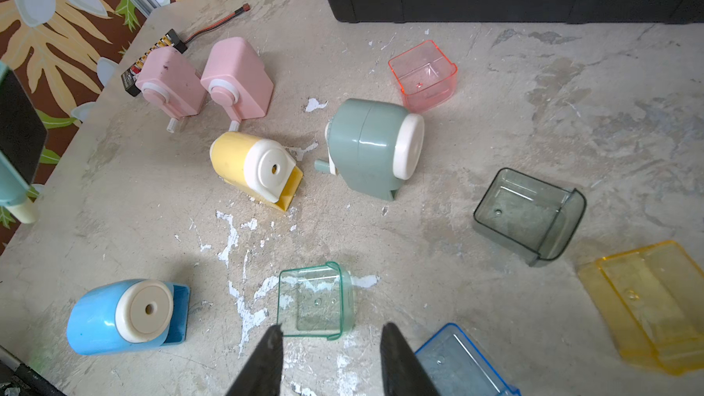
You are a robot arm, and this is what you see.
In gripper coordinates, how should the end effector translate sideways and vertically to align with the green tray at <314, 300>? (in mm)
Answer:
left: 16 and down: 112
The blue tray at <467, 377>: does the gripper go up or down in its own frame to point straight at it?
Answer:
down
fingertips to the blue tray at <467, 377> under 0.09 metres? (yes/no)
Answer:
No.
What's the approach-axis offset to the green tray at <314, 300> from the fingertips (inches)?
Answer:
4.6
